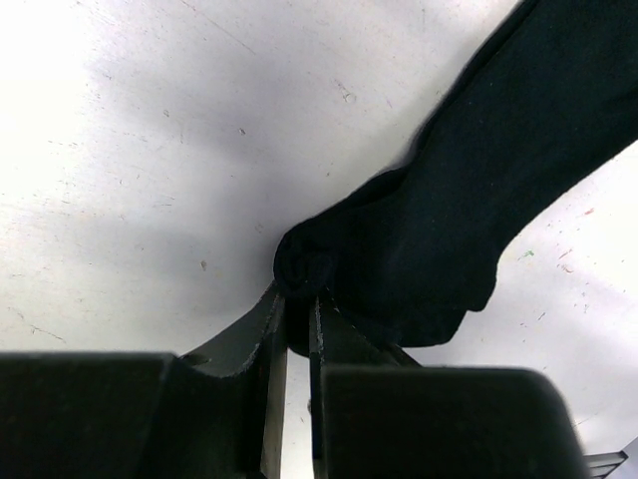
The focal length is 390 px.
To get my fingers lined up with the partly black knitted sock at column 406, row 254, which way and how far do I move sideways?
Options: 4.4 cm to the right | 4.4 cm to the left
4.4 cm to the right
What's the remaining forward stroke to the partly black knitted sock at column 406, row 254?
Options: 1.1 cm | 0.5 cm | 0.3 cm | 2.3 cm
2.3 cm
